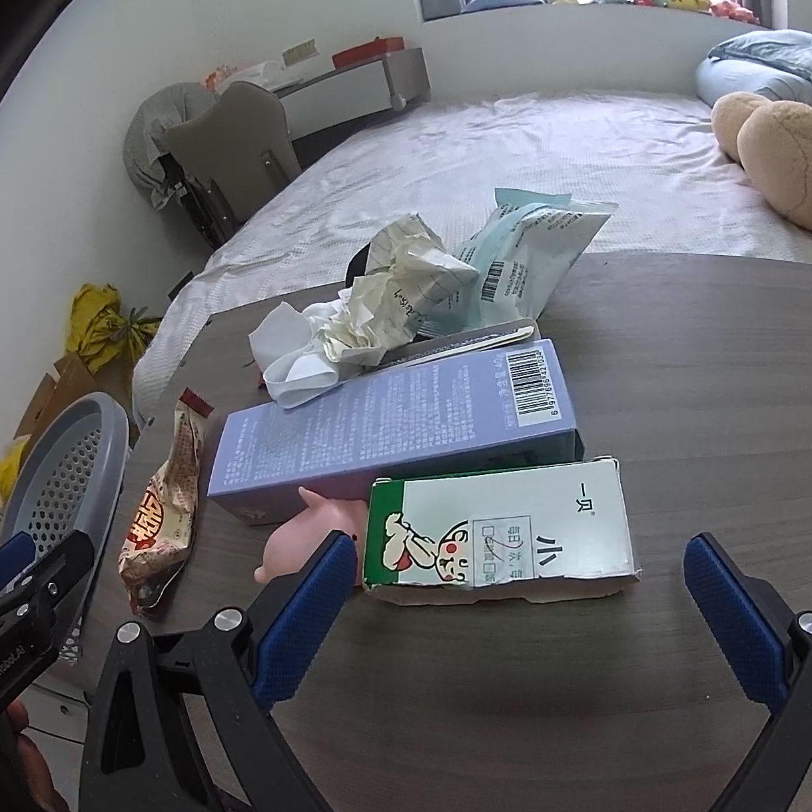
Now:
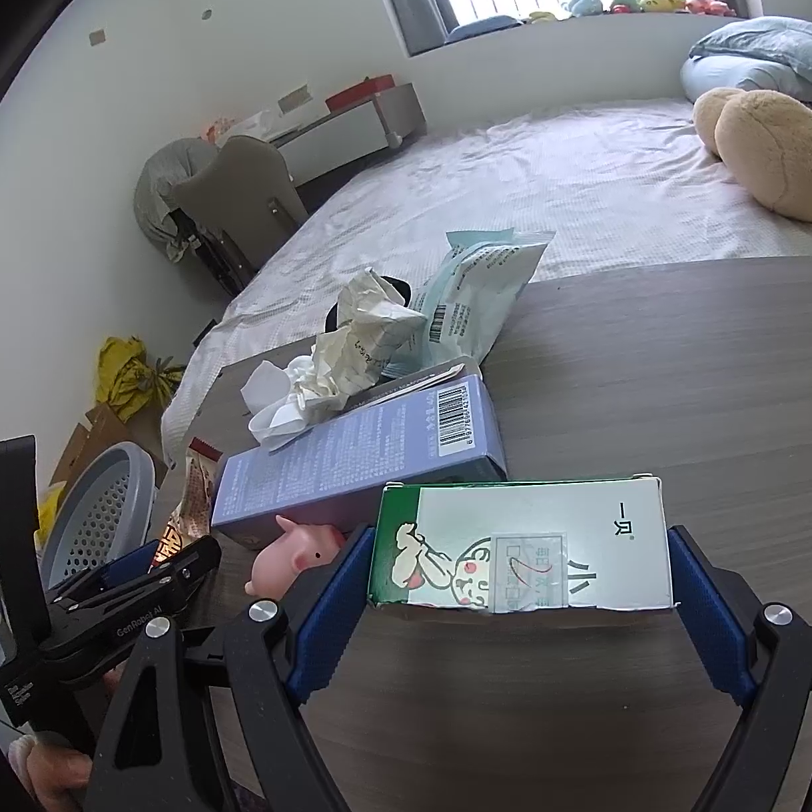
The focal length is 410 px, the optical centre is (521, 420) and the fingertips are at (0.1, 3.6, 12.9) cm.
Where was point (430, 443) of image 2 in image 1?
[506, 411]
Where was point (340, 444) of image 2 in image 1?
[385, 405]
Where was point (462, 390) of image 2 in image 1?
[536, 355]
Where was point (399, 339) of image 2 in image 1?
[443, 294]
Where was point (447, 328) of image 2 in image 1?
[503, 287]
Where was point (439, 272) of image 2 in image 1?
[491, 228]
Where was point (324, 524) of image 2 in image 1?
[359, 499]
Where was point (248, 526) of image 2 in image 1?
[258, 498]
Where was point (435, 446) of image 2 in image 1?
[512, 415]
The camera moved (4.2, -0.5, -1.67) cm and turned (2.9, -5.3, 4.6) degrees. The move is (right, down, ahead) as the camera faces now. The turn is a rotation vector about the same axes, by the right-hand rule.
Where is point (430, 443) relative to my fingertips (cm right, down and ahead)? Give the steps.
Same point in image 1: (506, 411)
Lens distortion: small
Corrected for the turn = (506, 411) rotated by (-2.9, 5.3, -4.6) degrees = (544, 431)
Parallax in x = 544 - 430 = 114 px
Pixels from centre = 544 - 521 = 23 px
Depth = (focal length * move right - pixels from centre * move ahead) / parallax = (410 * 4.2 - 23 * (-1.67)) / 114 = (1722 - (-38.41)) / 114 = 1760.41 / 114 = 15.4 cm
Right of the camera = (x - centre x) * depth / focal length = (430 - 521) * 15.4 / 410 = -3.4 cm
Down from the camera = (y - centre y) * depth / focal length = (443 - 420) * 15.4 / 410 = 0.9 cm
From the fingertips = (right, down, depth) - fingertips = (-3.4, 0.9, 15.4) - (0.1, 3.6, 12.9) = (-3.5, -2.7, 2.5) cm
Would closing now pinch that exact spot? no
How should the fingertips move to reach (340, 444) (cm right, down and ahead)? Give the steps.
Same point in image 1: (385, 405)
Lens distortion: too large to triangulate
Depth by eye: about 16.6 cm
Right of the camera: about -7.9 cm
Down from the camera: about 1.0 cm
From the fingertips = (right, down, depth) - fingertips = (-7.9, 1.0, 16.6) - (0.1, 3.6, 12.9) = (-8.0, -2.6, 3.7) cm
Would closing now pinch that exact spot? no
